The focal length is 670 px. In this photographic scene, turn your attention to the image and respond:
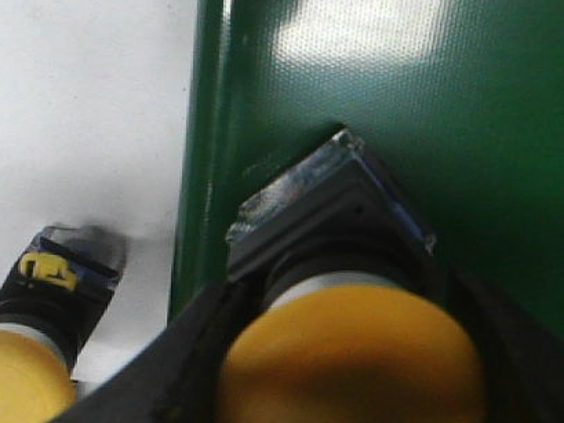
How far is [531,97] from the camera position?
0.157 meters

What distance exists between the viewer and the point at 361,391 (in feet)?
0.308

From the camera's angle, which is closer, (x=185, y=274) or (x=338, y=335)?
(x=338, y=335)

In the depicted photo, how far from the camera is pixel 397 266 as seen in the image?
132mm

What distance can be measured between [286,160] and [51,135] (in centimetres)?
10.2

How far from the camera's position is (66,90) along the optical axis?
8.77 inches

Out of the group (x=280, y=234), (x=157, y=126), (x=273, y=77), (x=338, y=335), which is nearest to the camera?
(x=338, y=335)

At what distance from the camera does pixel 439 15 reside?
0.494 feet

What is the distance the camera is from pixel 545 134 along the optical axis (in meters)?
0.160

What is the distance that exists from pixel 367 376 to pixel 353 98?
7.9 cm

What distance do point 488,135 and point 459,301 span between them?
54 millimetres

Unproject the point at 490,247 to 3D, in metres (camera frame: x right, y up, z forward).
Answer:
(0.053, -0.009, 0.169)

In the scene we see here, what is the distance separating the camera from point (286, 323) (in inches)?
3.82

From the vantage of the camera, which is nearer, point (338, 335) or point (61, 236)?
point (338, 335)

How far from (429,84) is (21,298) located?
129mm

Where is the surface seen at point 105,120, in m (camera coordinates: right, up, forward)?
(-0.057, 0.030, 0.226)

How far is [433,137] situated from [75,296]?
0.115 meters

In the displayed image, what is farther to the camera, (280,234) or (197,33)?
(197,33)

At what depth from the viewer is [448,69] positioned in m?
0.155

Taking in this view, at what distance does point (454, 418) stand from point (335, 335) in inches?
0.81

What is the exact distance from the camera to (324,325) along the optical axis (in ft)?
0.312

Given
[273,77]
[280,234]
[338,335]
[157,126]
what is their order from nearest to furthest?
[338,335]
[280,234]
[273,77]
[157,126]

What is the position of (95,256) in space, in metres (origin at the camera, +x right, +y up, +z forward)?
(-0.063, -0.015, 0.240)
